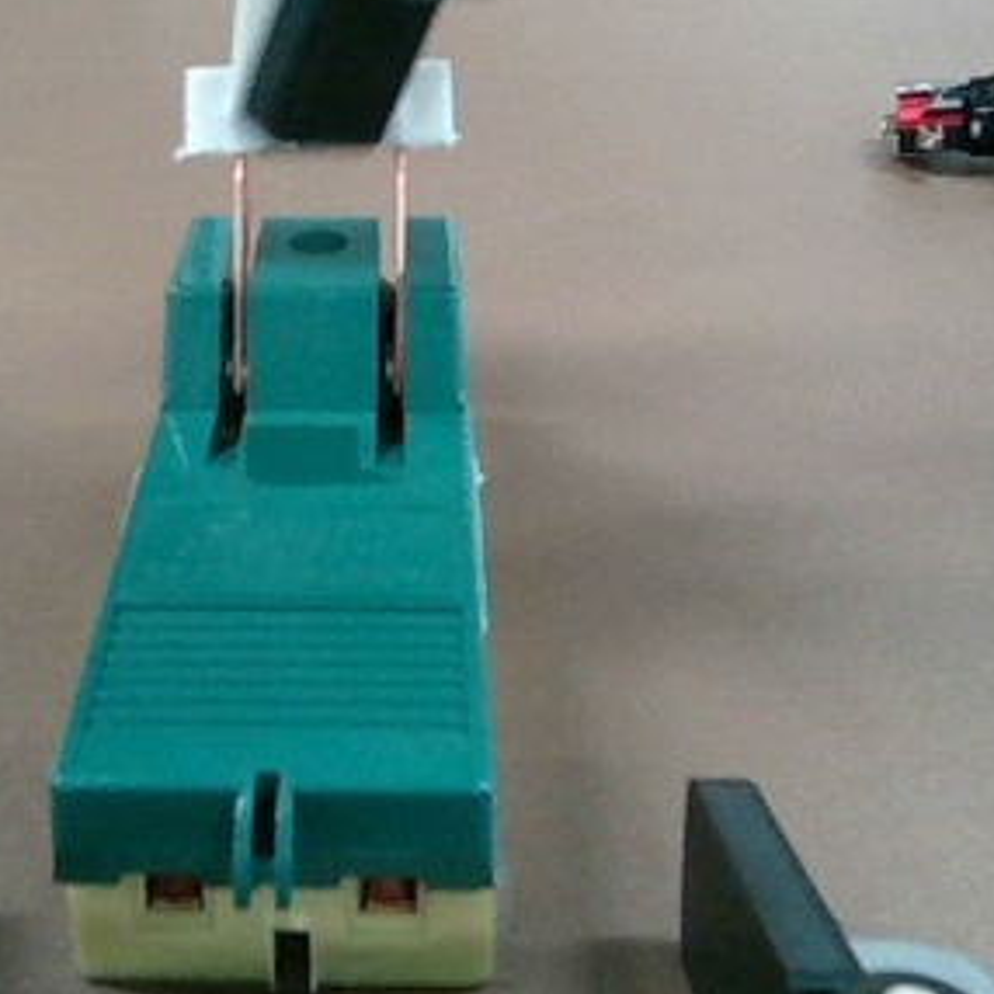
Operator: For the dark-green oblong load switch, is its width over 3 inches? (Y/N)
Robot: N
